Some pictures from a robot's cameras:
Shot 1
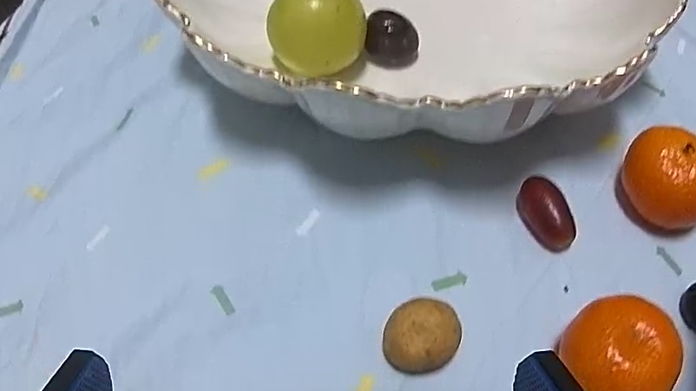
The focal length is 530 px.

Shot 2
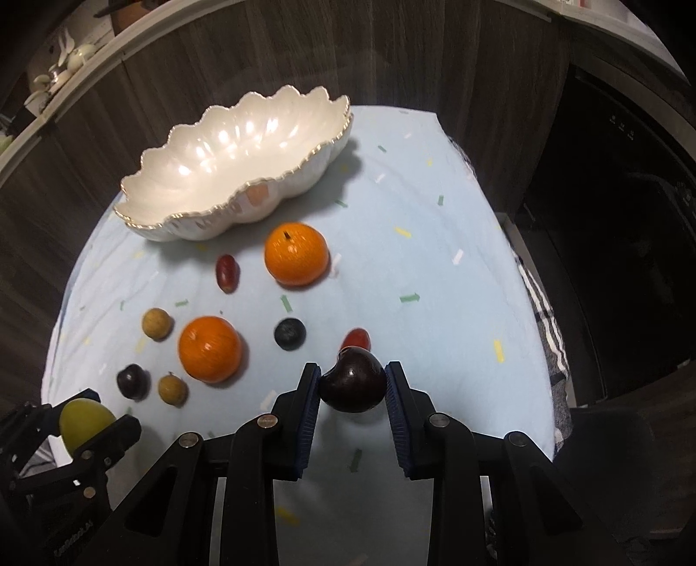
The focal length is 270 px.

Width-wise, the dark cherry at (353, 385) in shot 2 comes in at 2.4 centimetres.
